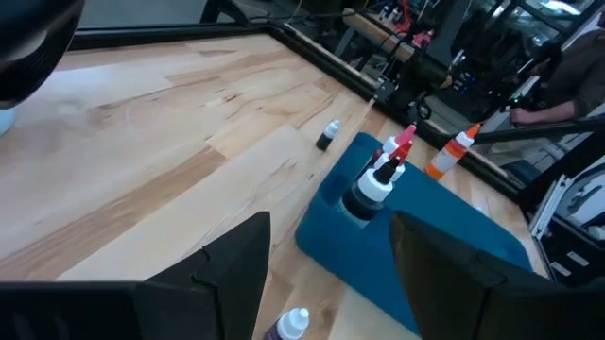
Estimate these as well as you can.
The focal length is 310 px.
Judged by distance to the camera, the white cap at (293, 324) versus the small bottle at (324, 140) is closer.
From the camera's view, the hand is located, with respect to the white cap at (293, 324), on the right.
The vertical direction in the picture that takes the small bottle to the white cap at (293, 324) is down.
